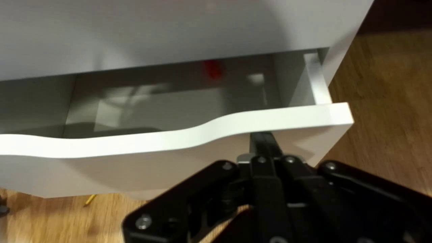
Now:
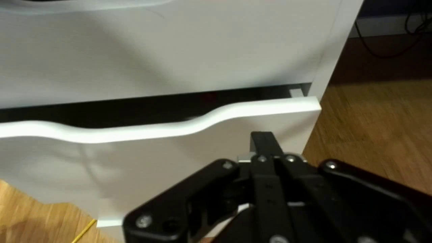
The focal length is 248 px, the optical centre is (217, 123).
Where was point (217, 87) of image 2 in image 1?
[217, 55]
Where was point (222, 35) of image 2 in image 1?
out of view
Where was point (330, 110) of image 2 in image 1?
[350, 63]
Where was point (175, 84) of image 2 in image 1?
[168, 53]
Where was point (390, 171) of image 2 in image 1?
[409, 131]
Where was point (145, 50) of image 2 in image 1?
[128, 16]
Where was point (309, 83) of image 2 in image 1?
[327, 48]
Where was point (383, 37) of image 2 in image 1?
out of view
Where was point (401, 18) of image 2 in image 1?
out of view
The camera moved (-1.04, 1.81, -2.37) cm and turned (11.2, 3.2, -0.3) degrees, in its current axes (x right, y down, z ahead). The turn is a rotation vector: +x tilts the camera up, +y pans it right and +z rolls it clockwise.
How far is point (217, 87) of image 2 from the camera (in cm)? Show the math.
In image 1: (217, 55)
Lens distortion: small
Corrected for the turn = (217, 55) rotated by (-11.2, -3.2, 0.3) degrees = (204, 105)
Disparity in y = 105 − 87 = 18 px
Pixels from centre = 105 − 123 = -18 px
Depth = (focal length × move down − pixels from centre × move ahead) ÷ disparity = (248 × 1.81 − (-18) × (-2.37)) ÷ 18 = (448.88 − 42.66) ÷ 18 = 406.22 ÷ 18 = 22.6 cm
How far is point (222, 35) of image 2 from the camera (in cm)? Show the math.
In image 1: out of view, so can't triangulate
Depth by eye ≈ 17.9 cm
